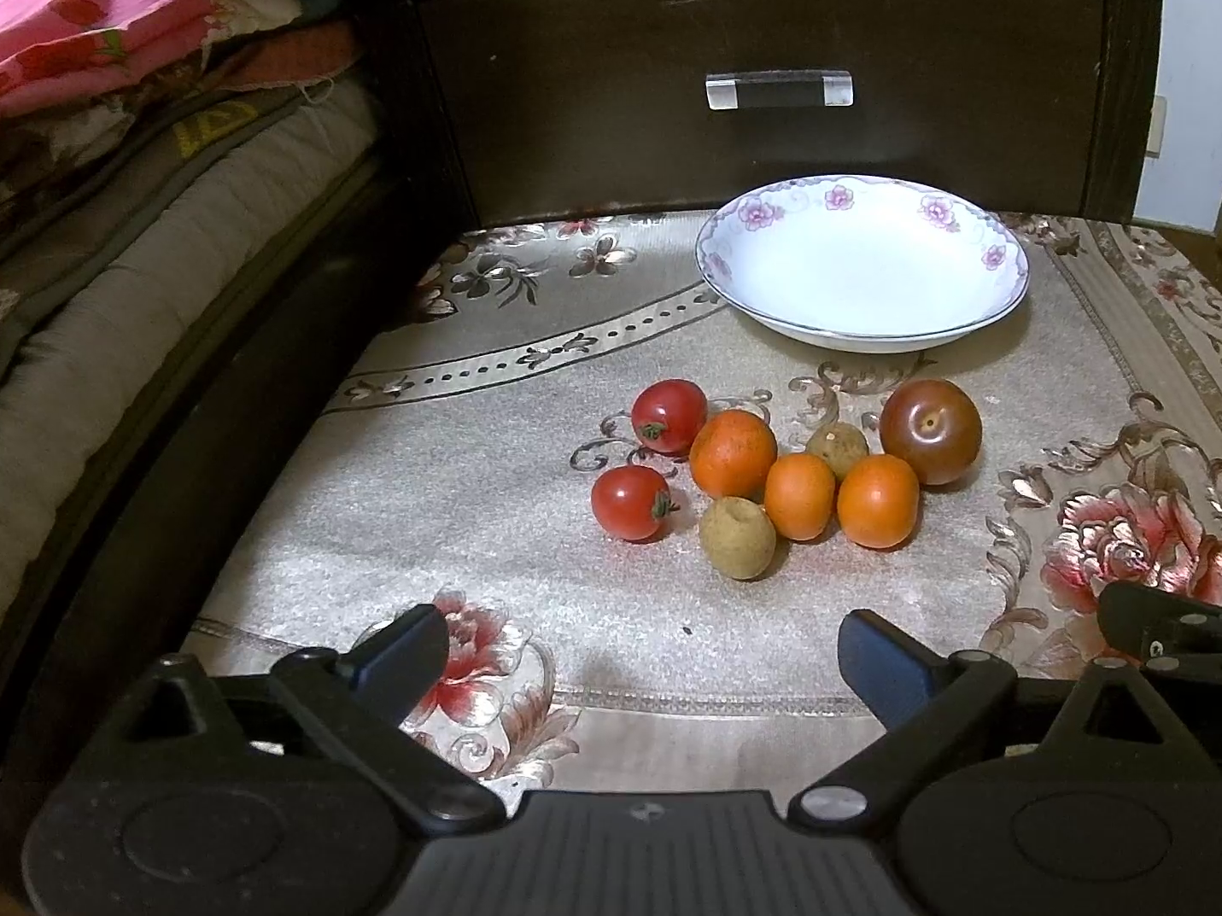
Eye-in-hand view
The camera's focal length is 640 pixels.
I need the image direction: is the white floral plate at x=841, y=260 up or down from the beige embroidered cloth at x=1144, y=438 in this shot?

Up

quick depth q: does the white floral plate at x=841, y=260 need to go farther from the cam or closer to the cam to get to the beige embroidered cloth at x=1144, y=438?

Closer

Could you check if the white floral plate at x=841, y=260 is to the left or right of the beige embroidered cloth at x=1144, y=438 in this image?

Left

Which way, left or right, should the beige embroidered cloth at x=1144, y=438 be dragged across the image to reach the small brownish-green fruit at x=736, y=530?

Left

The drawer handle is where the small brownish-green fruit at x=736, y=530 needs to go. Does it have to move closer to the camera or farther from the camera?

Farther

Does the small brownish-green fruit at x=736, y=530 measure narrower than 2 in? True or false?

True

